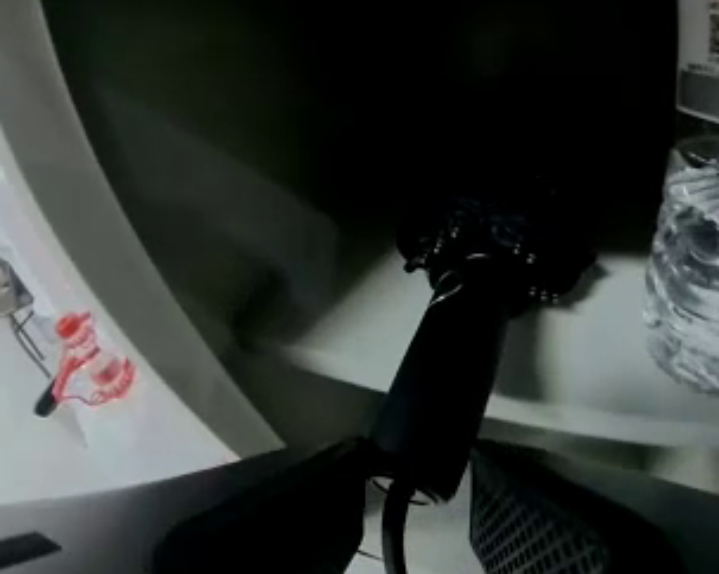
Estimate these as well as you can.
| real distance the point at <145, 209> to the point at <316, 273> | 11.3cm |
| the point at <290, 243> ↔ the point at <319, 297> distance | 4.9cm |
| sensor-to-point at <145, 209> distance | 17.1cm |
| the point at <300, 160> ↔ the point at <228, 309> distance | 11.0cm |
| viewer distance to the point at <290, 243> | 25.2cm |
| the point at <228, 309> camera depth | 22.5cm |
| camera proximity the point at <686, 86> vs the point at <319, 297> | the point at <686, 86> |
